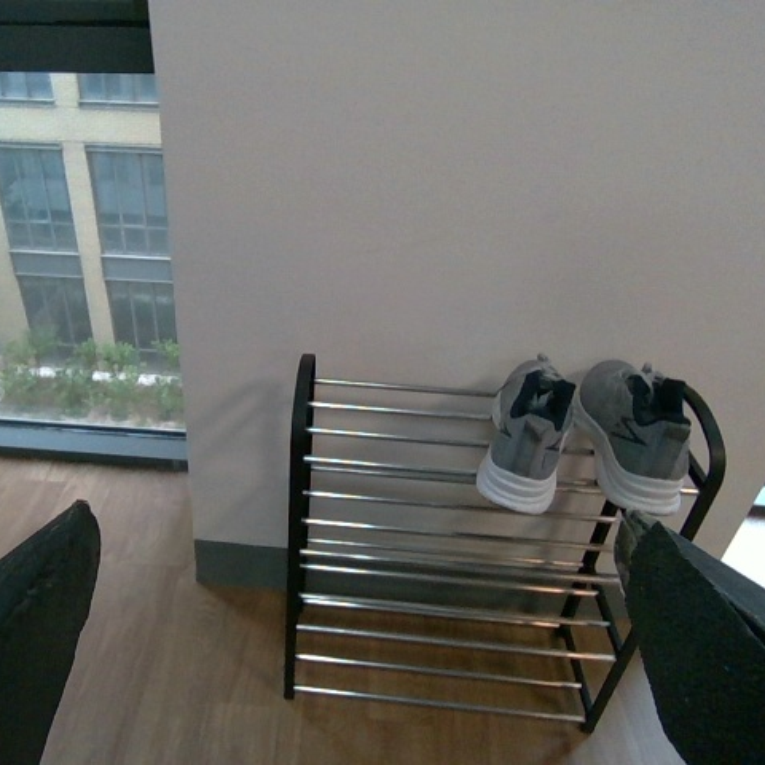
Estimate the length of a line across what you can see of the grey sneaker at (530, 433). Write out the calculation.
Physical size: about 7.3 cm
Endpoints: (495, 425), (563, 441)
Size in pixels = sqrt((563 - 495)^2 + (441 - 425)^2) = 70 px
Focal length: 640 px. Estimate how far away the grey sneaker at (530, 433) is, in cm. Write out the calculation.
Depth = focal length * physical size / size in pixels = 640 * 7.3 / 70 = 66.7 cm
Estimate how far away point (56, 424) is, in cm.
151.3
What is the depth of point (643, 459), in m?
0.631
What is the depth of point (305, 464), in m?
0.785
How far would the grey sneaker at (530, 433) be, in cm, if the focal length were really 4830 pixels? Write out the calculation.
Depth = focal length * physical size / size in pixels = 4830 * 7.3 / 70 = 503.7 cm
